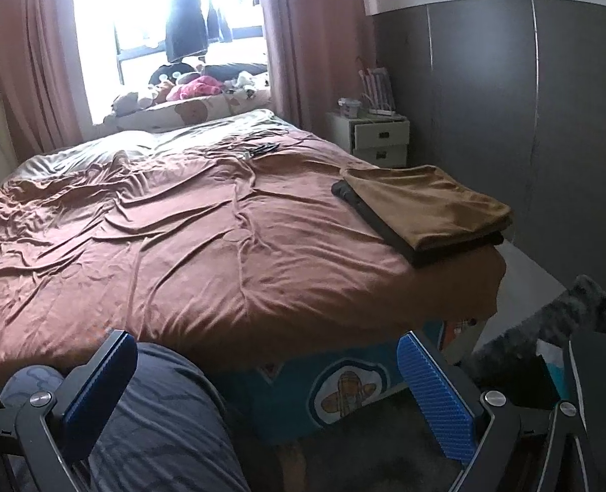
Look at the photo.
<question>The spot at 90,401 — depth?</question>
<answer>0.072 metres</answer>
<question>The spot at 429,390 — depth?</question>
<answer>0.096 metres</answer>
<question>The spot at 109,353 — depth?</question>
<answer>0.091 metres</answer>
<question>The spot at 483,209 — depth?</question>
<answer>0.428 metres</answer>
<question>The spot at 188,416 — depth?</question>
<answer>0.188 metres</answer>
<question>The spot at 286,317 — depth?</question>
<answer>0.320 metres</answer>
